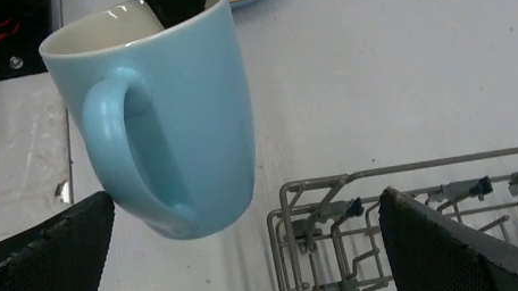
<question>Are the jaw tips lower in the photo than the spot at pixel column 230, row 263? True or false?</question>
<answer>False.</answer>
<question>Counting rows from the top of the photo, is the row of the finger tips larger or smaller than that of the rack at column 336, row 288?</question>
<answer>Smaller.</answer>
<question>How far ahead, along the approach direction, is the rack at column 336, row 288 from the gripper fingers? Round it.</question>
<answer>7 cm.</answer>
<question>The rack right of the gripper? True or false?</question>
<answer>True.</answer>
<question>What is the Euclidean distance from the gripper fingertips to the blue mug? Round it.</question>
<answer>5 cm.</answer>
